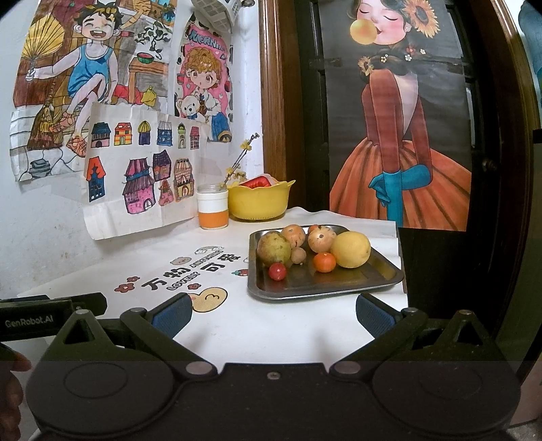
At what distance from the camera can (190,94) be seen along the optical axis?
575 millimetres

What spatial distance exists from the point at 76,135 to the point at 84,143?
0.025m

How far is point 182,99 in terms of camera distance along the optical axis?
0.553 meters

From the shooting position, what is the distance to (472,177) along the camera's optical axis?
0.764 metres

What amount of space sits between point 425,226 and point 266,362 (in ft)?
3.110

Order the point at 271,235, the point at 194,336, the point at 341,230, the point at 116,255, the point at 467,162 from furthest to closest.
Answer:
the point at 467,162 > the point at 341,230 > the point at 116,255 > the point at 271,235 > the point at 194,336

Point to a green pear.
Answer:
(273,250)

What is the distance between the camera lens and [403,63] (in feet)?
2.450

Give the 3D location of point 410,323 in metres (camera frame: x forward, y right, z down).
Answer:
(0.075, 0.047, 0.031)

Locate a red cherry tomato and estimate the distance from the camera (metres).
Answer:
[277, 271], 0.343 metres

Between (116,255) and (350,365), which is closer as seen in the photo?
(350,365)

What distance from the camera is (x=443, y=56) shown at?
2.182 feet

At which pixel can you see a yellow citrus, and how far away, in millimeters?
(351, 249), 354 millimeters

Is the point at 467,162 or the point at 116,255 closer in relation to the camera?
the point at 116,255

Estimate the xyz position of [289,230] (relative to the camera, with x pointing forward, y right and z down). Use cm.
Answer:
(47.0, 3.0, -0.6)

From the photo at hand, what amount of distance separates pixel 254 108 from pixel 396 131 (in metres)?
0.547

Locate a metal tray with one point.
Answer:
(383, 276)

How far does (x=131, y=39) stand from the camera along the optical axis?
0.363 meters

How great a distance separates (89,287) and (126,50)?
47.7cm

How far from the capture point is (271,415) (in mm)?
41

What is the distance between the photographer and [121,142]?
1.353 feet

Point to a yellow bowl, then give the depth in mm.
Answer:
(259, 202), 667 mm
